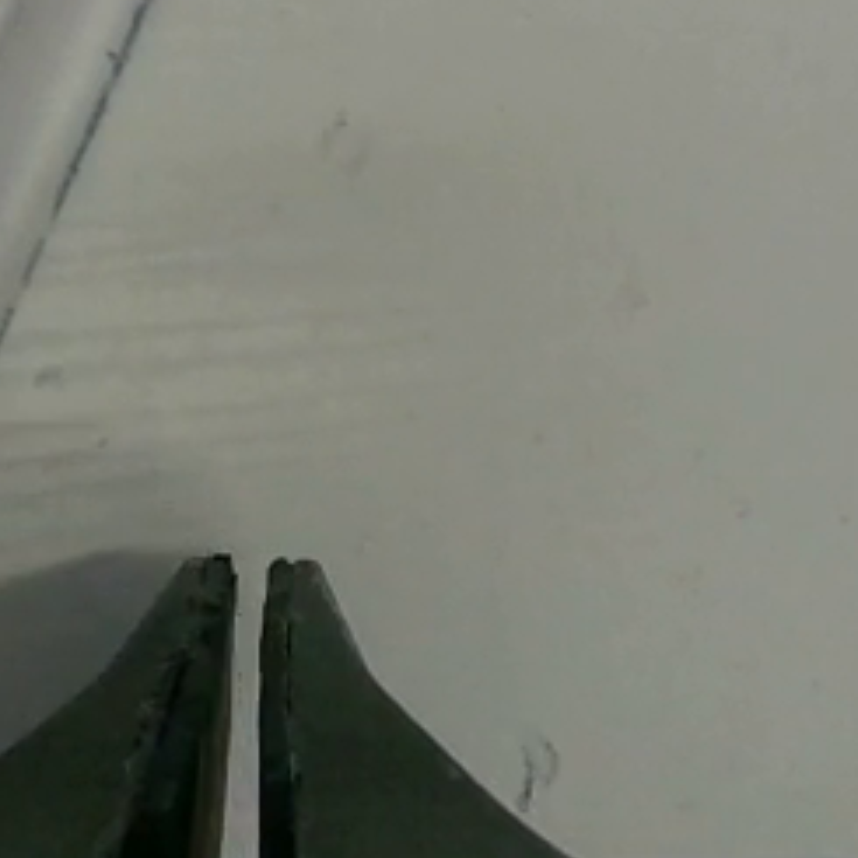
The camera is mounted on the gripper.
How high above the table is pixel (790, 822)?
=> It's 0 millimeters up.
